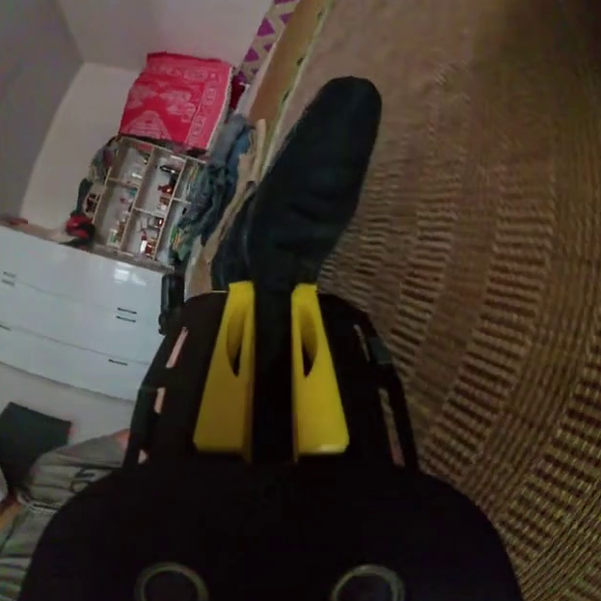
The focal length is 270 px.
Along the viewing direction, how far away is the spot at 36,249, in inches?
Estimated at 87.5 inches.
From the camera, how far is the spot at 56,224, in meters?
Maybe 2.674 meters.
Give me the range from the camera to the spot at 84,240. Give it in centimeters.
It's roughly 262.7 centimeters from the lens.
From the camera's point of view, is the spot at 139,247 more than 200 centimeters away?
yes
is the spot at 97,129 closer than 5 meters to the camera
yes
